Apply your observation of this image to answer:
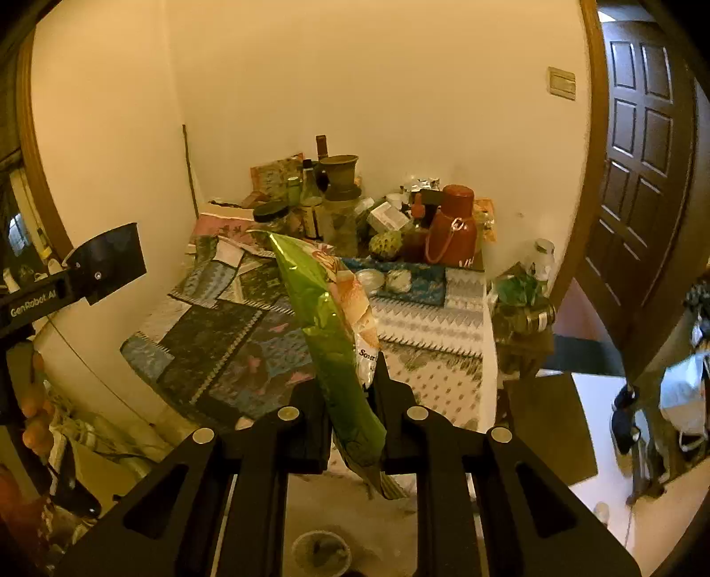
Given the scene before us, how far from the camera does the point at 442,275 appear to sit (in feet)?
1.714

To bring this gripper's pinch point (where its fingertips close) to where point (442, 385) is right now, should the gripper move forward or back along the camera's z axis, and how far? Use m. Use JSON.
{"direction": "forward", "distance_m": 0.238}

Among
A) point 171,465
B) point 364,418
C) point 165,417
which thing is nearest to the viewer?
point 171,465

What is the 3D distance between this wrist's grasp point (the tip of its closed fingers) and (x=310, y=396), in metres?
0.043

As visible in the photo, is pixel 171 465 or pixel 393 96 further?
pixel 393 96

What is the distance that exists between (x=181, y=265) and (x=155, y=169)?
44.3 cm

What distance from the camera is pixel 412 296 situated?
0.514m

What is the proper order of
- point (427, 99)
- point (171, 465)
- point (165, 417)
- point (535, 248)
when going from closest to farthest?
point (171, 465)
point (427, 99)
point (535, 248)
point (165, 417)

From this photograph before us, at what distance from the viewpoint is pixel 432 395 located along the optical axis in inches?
14.10

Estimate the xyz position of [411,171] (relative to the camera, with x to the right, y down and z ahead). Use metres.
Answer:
(0.190, -0.358, 0.731)

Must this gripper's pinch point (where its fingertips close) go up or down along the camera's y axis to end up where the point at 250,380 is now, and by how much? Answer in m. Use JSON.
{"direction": "down", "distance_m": 0.106}

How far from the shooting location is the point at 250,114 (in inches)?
29.30

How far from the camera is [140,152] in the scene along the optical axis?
2.337 ft

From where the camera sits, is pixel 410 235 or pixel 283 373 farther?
pixel 410 235

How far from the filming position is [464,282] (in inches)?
20.31

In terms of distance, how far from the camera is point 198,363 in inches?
17.62

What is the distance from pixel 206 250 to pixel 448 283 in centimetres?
60.7

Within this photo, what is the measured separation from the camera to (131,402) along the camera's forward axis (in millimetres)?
818

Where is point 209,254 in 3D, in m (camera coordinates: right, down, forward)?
(-0.368, -0.103, 0.659)

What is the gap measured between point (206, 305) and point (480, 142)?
2.716 ft

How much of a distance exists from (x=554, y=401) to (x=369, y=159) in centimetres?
86.7

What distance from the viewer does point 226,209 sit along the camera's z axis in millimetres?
728

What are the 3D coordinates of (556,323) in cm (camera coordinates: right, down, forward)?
(120.0, 17.0, 122.2)

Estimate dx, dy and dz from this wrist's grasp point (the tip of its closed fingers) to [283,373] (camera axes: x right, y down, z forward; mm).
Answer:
(-104, 92, 290)

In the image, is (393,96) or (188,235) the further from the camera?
(188,235)

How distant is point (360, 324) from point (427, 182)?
0.749 m

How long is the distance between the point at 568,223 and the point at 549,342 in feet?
1.243
